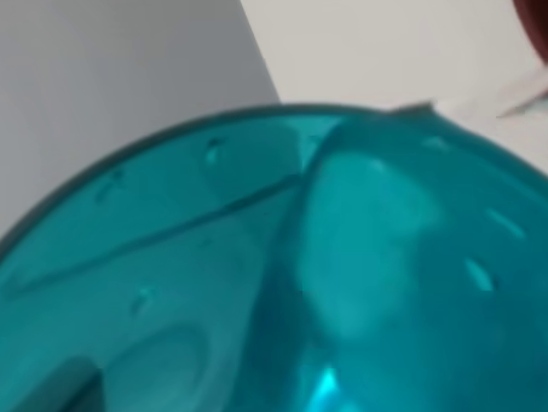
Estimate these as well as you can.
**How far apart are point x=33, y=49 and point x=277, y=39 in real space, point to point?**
0.156 metres.

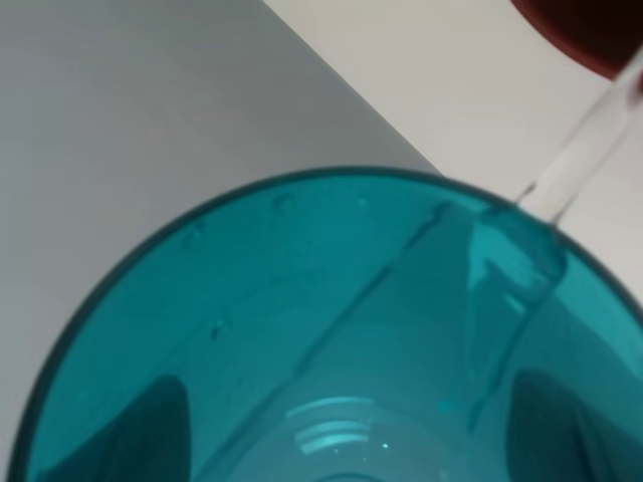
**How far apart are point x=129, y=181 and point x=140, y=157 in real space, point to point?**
0.019 metres.

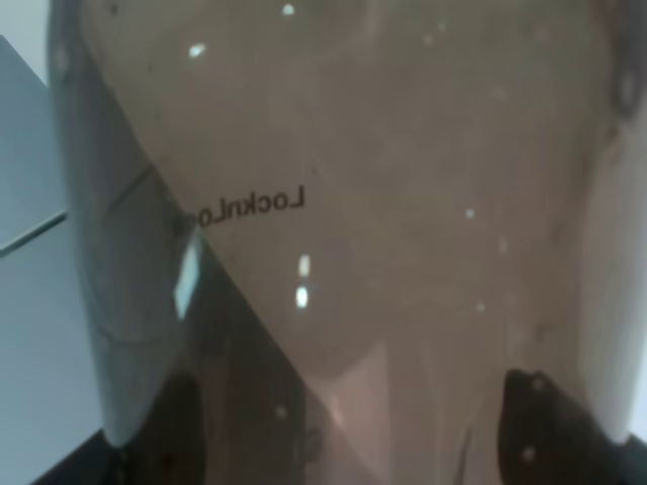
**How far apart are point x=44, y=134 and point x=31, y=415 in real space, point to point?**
0.238 metres.

